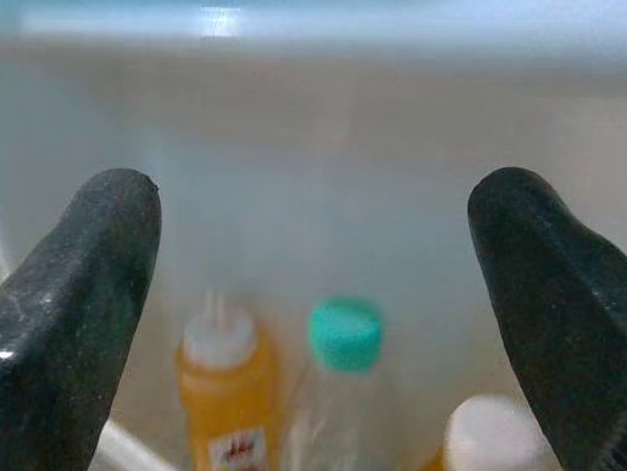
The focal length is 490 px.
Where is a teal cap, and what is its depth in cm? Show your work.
Pixel: (344, 337)
Opposite edges: (309, 331), (382, 338)
Apparent size = sqrt((382 - 309)**2 + (338 - 331)**2) = 73 px
Physical size ~ 2.6 cm
Depth = focal length * physical size / apparent size = 490 * 2.6 / 73 = 17.5 cm
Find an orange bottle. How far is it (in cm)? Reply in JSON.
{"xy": [225, 392], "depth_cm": 23.6}
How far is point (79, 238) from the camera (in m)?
0.07
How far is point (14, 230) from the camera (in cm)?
24.3
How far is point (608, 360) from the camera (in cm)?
6.2
